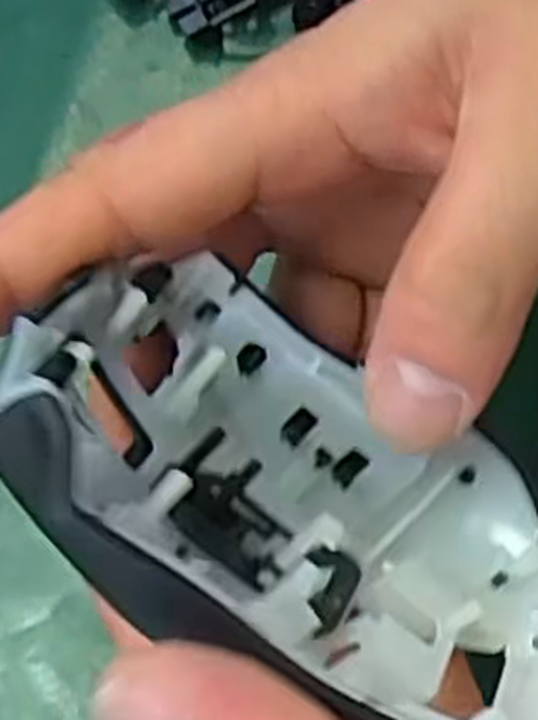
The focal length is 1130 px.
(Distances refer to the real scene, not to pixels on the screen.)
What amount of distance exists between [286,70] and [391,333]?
0.052m

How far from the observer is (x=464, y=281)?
196 mm

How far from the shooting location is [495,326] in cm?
20.0

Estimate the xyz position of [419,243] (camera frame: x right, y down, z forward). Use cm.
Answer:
(2.8, -2.1, 20.5)

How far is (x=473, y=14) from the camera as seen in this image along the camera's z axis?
20.3 cm

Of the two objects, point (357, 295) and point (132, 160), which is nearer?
point (132, 160)

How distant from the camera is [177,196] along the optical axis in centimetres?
20.5

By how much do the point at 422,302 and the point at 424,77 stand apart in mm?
41

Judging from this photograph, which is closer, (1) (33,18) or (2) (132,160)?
(2) (132,160)

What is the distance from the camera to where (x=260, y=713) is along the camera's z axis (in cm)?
15.8

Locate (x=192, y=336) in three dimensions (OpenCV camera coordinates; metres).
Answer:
(-0.014, -0.005, 0.220)

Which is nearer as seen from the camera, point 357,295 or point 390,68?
point 390,68

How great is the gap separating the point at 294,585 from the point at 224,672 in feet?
0.123

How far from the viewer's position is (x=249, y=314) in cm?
21.6

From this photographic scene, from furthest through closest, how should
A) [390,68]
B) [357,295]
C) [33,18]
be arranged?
[33,18] → [357,295] → [390,68]

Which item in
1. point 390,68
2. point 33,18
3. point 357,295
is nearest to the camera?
point 390,68

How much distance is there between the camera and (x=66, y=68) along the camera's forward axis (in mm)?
347

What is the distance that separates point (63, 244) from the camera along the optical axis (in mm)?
203

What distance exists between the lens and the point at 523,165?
19.3 cm

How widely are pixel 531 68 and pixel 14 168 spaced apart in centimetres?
18.4

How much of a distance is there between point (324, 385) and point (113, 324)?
41mm

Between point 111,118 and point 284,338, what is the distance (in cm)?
15.1

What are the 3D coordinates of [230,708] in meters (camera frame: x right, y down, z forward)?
(-0.005, 0.048, 0.158)
